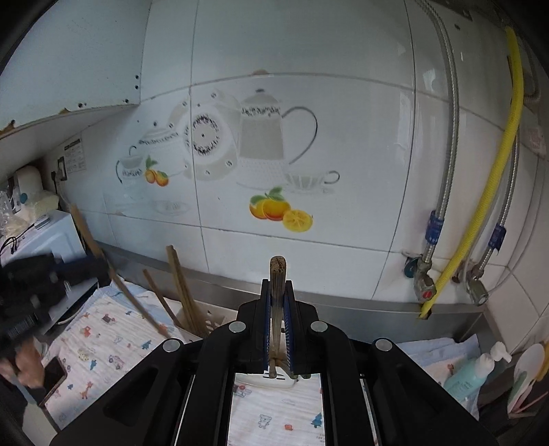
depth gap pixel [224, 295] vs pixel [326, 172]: 0.129 meters
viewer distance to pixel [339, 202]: 0.293 meters
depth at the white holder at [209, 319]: 0.327 meters
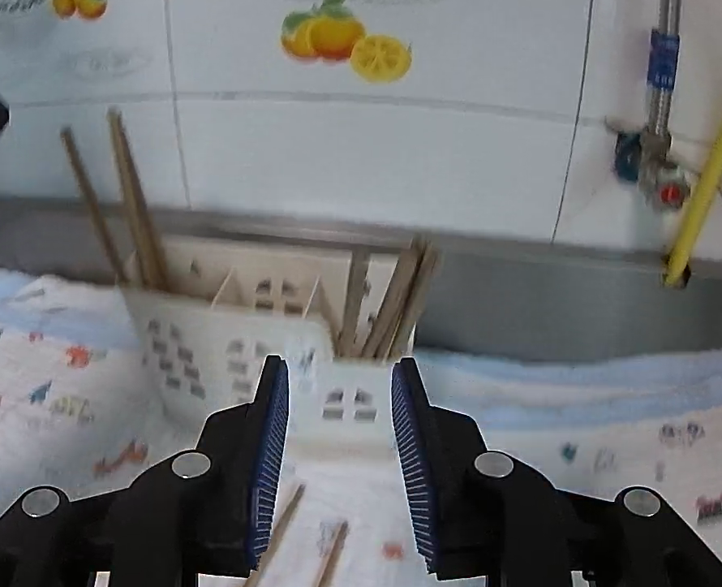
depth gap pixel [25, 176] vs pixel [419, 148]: 0.074 meters
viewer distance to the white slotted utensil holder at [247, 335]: 0.296 meters
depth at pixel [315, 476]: 0.353 meters
